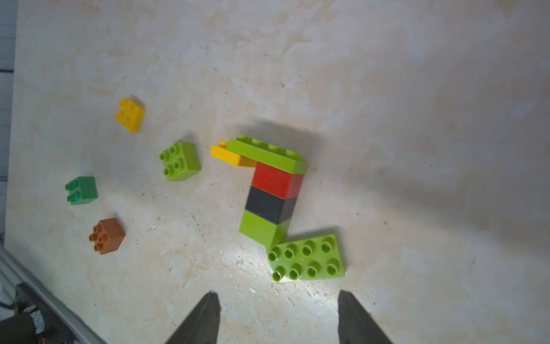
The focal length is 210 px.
I'd like the distance from the camera to the spot at x=168, y=204. Use a full sentence.
As far as I can tell, the spot at x=168, y=204 is 254 millimetres from the camera.
I'd like the distance from the camera to the spot at x=258, y=95. Use a full sentence.
As far as I can tell, the spot at x=258, y=95 is 202 millimetres from the camera.
I'd like the distance from the camera to the spot at x=311, y=142. Use a full sentence.
As far as I can tell, the spot at x=311, y=142 is 179 millimetres from the camera.
I'd like the distance from the camera to the spot at x=238, y=53. Use a full sentence.
As far as I can tell, the spot at x=238, y=53 is 212 millimetres from the camera.
I'd like the distance from the camera to the spot at x=149, y=55. Use a full sentence.
As far as I can tell, the spot at x=149, y=55 is 268 millimetres from the camera.
I'd like the distance from the camera to the spot at x=301, y=243. Use a full sentence.
As far as I can tell, the spot at x=301, y=243 is 173 millimetres from the camera.
So how far away from us is the spot at x=167, y=313 in this picture? Use a full sentence.
The spot at x=167, y=313 sits 256 millimetres from the camera.
How much distance lies between the spot at x=168, y=204 and the spot at x=238, y=53, point to point? Use a full sentence.
The vector from the spot at x=168, y=204 to the spot at x=238, y=53 has a length of 178 millimetres.
